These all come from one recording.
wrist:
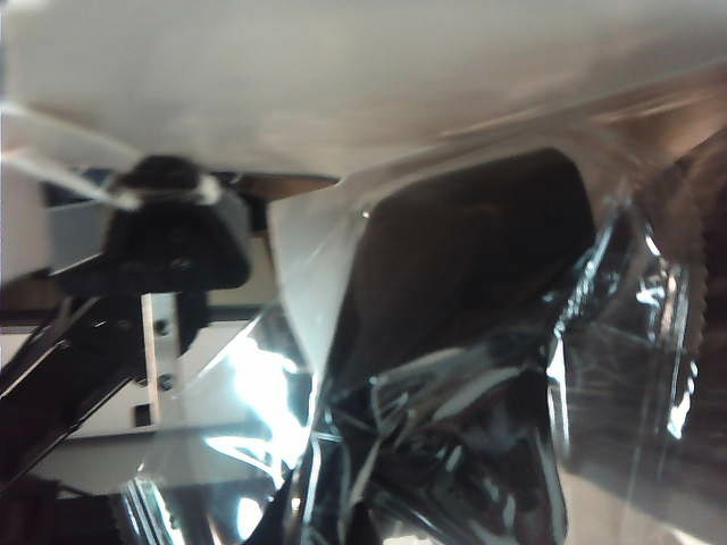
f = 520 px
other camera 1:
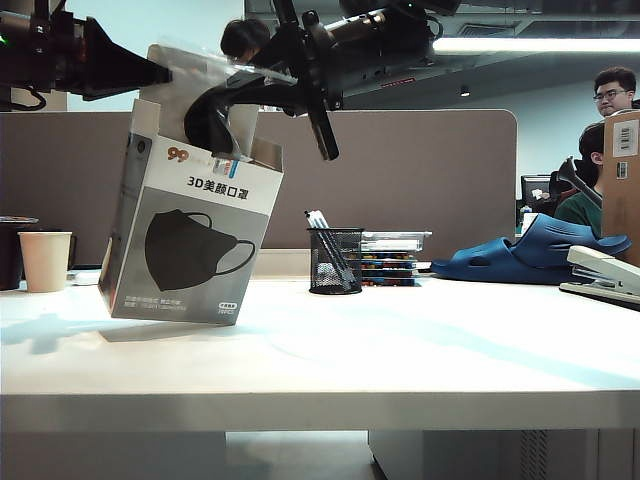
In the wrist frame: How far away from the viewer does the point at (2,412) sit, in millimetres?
I'd say 309 millimetres.
